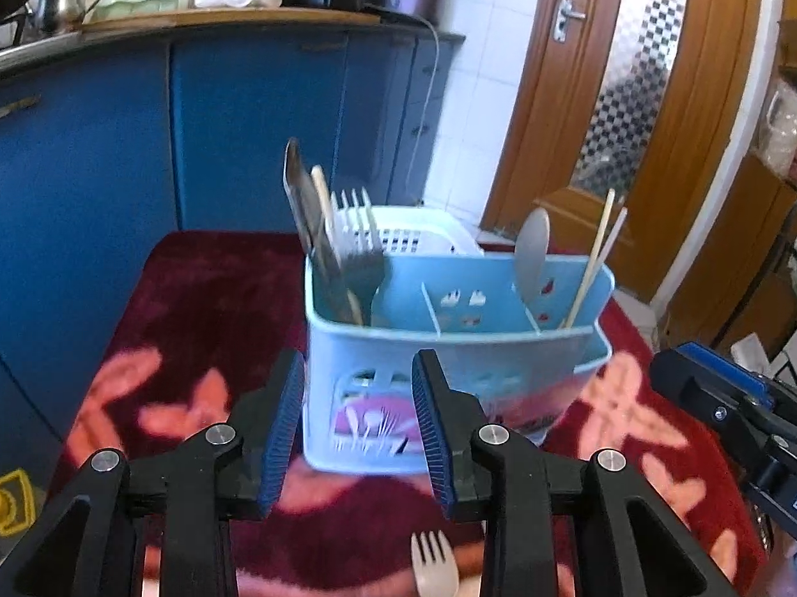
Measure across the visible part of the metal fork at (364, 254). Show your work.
Actual size ≈ 2.4 cm
Opposite edges: (339, 261), (383, 250)
Apparent size = √((383 − 339)² + (261 − 250)²) = 45 px
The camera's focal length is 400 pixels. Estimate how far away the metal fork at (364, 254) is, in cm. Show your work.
Depth = focal length × actual size ÷ apparent size = 400 × 2.4 ÷ 45 = 21.3 cm
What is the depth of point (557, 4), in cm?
109.3
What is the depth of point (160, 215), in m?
0.576
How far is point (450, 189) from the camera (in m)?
1.693
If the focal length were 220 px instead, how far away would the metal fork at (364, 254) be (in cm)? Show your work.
Depth = focal length × actual size ÷ apparent size = 220 × 2.4 ÷ 45 = 11.7 cm
